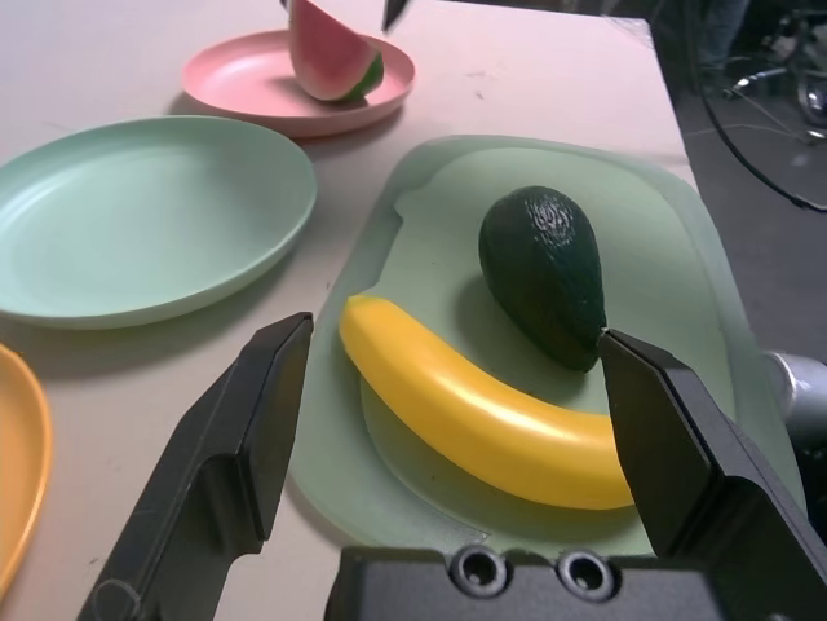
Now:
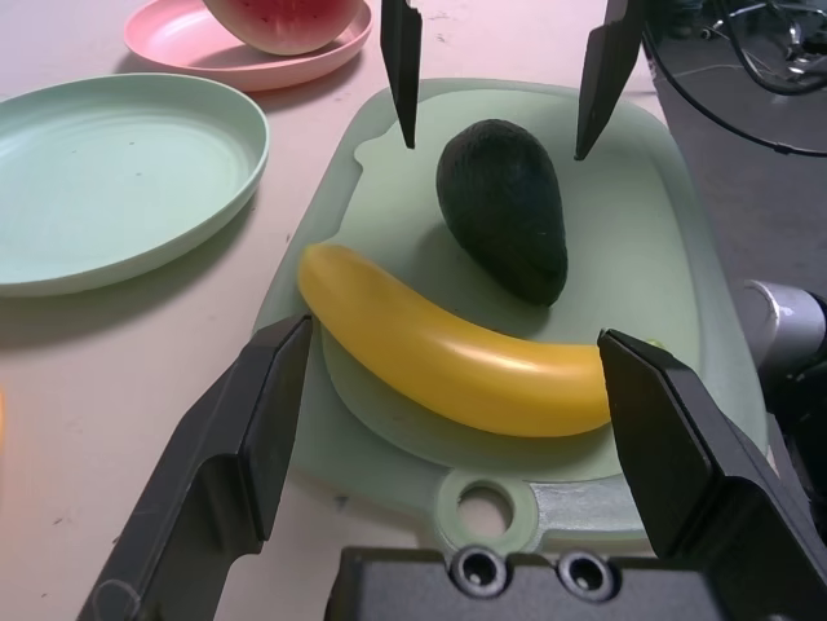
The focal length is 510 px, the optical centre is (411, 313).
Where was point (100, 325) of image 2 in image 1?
[142, 361]
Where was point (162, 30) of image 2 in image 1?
[218, 72]
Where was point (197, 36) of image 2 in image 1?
[250, 80]
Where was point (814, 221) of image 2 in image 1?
out of view
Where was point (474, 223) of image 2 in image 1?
[516, 287]
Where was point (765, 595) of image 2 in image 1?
on the gripper
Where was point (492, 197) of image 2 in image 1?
[536, 263]
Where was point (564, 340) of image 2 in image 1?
[597, 411]
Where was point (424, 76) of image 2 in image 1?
[462, 132]
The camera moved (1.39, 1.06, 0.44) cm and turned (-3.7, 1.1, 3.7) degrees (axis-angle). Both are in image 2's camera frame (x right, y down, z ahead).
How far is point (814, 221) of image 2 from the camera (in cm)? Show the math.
Same point in image 1: out of view, so can't triangulate
Depth by eye: about 147.6 cm
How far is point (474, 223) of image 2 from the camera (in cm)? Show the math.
Same point in image 1: (516, 287)
Lens distortion: small
Corrected for the turn = (516, 287) rotated by (3.7, -1.1, -3.7) degrees = (503, 248)
Shift in x = 503 - 474 = 29 px
Pixels from centre = 503 - 411 = 92 px
Depth = (focal length * move right - pixels from centre * move ahead) / shift = (510 * 1.39 - 92 * 0.44) / 29 = (708.9 - 40.48) / 29 = 668.42 / 29 = 23.0 cm
